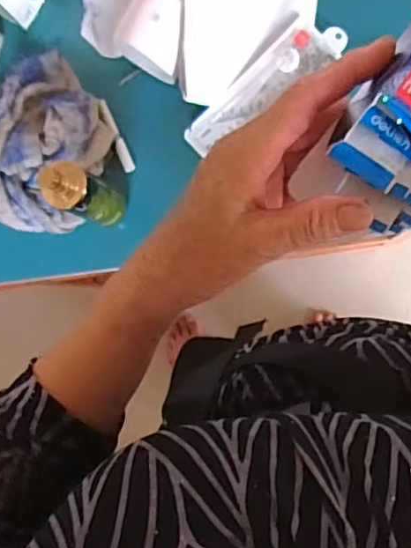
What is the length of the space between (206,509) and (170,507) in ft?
0.048

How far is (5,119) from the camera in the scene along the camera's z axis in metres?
0.642

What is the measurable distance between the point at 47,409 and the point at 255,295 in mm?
998

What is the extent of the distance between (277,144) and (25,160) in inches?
16.78

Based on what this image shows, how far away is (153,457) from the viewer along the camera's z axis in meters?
0.249

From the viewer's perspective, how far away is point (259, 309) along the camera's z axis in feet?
4.277

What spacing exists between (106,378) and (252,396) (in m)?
0.088

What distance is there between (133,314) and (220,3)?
44.1 cm

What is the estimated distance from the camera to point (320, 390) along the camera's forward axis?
0.330m

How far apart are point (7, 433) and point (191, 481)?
5.32 inches

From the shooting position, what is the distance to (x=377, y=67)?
0.287 m

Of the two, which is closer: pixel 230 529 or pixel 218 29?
pixel 230 529

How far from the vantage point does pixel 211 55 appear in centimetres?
63.0

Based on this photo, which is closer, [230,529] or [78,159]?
[230,529]

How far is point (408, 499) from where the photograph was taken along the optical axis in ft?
0.695

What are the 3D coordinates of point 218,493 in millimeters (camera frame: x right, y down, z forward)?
(5, 89, 226)

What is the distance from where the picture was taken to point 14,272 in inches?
33.67

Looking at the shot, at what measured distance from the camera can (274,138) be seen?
0.931 ft

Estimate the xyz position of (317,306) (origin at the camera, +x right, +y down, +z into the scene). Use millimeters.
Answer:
(247, 76, 1292)

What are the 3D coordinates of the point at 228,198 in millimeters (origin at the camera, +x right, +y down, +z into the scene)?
(11, -35, 285)

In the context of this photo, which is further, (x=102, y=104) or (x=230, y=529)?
(x=102, y=104)
